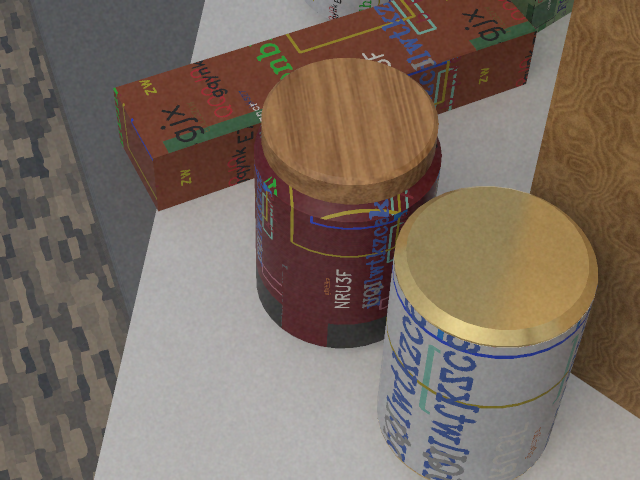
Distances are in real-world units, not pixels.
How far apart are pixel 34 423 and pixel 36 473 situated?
0.212 feet

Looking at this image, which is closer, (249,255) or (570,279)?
(570,279)

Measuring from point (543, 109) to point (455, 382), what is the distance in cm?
24.3

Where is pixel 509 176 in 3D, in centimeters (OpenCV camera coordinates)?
(9.4, -3.1, 64.2)

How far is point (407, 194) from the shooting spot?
1.660ft

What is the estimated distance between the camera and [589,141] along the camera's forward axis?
474mm

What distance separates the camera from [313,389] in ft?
1.837

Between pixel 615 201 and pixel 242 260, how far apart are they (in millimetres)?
190

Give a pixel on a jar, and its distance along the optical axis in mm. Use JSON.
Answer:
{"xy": [339, 194], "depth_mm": 493}

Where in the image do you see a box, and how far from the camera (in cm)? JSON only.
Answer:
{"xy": [225, 95], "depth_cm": 61.7}

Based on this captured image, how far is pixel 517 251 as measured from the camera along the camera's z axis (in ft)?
1.541

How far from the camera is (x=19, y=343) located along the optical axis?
5.053 ft

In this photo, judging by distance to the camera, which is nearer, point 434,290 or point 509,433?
point 434,290

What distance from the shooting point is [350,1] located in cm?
68.7

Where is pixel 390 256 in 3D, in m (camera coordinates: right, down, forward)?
(0.028, 0.007, 0.524)

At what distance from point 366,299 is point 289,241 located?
0.145ft

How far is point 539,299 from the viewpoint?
0.456 metres

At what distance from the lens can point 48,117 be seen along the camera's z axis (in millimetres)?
1777

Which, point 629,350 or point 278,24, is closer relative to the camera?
point 629,350
